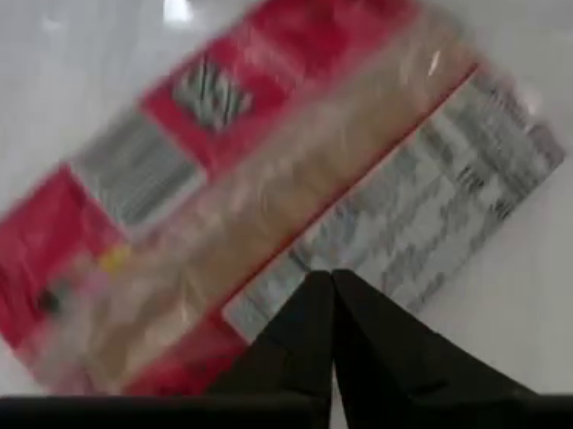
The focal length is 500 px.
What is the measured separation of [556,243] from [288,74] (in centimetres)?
10.4

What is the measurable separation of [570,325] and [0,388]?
176mm

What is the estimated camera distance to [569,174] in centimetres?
17.0

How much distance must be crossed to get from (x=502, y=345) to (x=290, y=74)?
0.11 metres

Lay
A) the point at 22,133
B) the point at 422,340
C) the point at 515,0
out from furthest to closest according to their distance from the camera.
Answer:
1. the point at 515,0
2. the point at 22,133
3. the point at 422,340

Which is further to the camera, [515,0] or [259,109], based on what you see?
[515,0]

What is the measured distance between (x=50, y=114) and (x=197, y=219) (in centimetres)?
6.4

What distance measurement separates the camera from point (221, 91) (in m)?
0.15

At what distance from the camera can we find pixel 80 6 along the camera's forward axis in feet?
0.56

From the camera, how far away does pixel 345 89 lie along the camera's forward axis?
15.5cm

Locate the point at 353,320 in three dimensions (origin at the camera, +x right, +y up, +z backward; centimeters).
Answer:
(1.1, -1.7, -8.0)

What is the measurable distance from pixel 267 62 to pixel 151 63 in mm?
42

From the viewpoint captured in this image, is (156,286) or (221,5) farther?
(221,5)

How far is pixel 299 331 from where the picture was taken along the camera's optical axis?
74 millimetres

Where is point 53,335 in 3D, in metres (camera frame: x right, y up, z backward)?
(-0.066, -0.034, -0.140)

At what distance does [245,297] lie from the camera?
144 millimetres

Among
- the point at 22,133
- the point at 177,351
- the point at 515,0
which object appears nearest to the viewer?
the point at 177,351

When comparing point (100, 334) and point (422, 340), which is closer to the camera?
point (422, 340)

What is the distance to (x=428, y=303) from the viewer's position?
158mm

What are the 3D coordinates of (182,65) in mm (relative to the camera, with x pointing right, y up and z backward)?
(-35, 50, -166)

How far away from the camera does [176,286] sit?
0.14 m

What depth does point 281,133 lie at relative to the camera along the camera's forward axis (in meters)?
0.15

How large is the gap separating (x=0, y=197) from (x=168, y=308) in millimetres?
66
